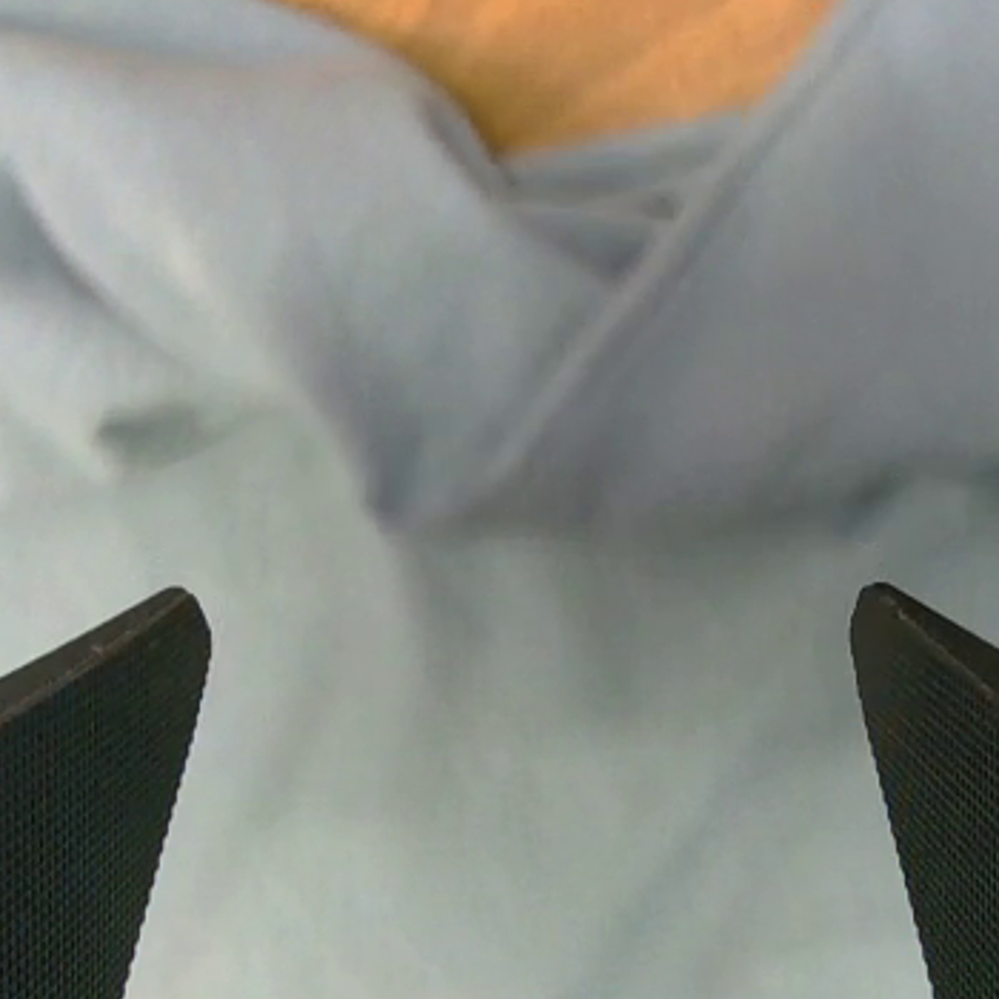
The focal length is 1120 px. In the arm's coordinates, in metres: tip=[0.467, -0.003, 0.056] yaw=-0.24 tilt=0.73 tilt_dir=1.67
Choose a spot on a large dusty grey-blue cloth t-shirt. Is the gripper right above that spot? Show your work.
Large dusty grey-blue cloth t-shirt: at (81, 281)
Going straight down, the gripper lands at: (600, 537)
Gap right in the picture ≈ -0.096 m
Gap up in the picture ≈ 0.042 m
Picture right, in the arm's axes = (cos(yaw), sin(yaw)) = (cos(-0.24), sin(-0.24)) = (0.971, -0.238)
Picture up, in the arm's axes = (-sin(yaw), cos(yaw)) = (0.238, 0.971)
Move = gap right × picture right + gap up × picture up = -0.096 × (0.971, -0.238) + 0.042 × (0.238, 0.971) = (-0.083, 0.064) m
Target = tip + move = (0.467, -0.003) + (-0.083, 0.064) = (0.384, 0.061) m
Distance to move = √((-0.083)² + 0.064²) = 0.105 m
Lined up (within 0.02 m)? 0.105 ≥ 0.02, so no
